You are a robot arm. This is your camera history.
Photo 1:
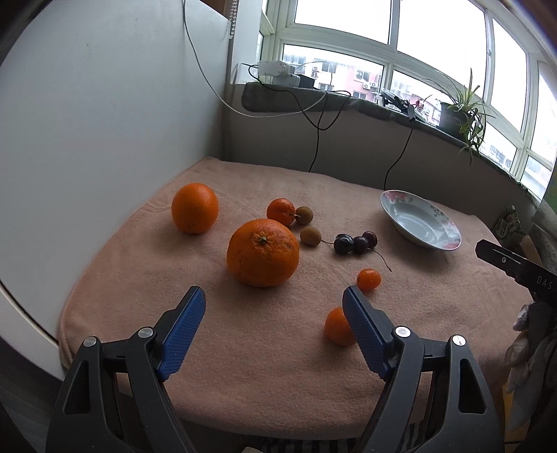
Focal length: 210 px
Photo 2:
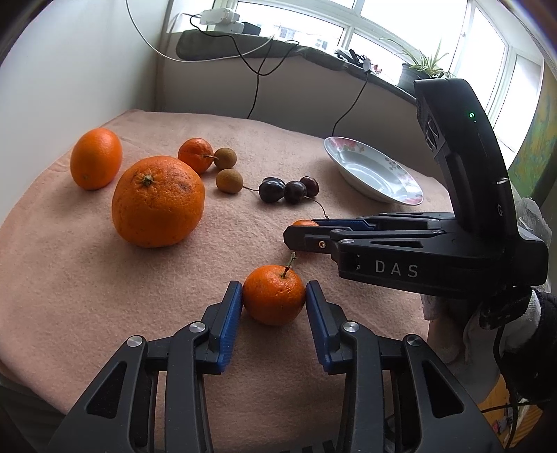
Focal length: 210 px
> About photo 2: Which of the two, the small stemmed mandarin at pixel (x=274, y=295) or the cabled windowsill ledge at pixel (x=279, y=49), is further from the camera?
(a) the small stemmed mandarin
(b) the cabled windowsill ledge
b
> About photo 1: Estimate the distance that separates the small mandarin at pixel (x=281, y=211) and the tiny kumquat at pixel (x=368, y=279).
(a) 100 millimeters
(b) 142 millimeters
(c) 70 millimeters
b
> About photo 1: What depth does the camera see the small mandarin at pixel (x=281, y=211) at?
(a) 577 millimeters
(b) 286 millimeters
b
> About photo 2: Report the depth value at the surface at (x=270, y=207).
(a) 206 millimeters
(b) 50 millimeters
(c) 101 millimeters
a
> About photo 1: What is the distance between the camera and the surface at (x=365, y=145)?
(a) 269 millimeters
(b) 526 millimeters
b
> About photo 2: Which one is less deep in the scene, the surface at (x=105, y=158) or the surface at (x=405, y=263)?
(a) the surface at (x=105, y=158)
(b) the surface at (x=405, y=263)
b
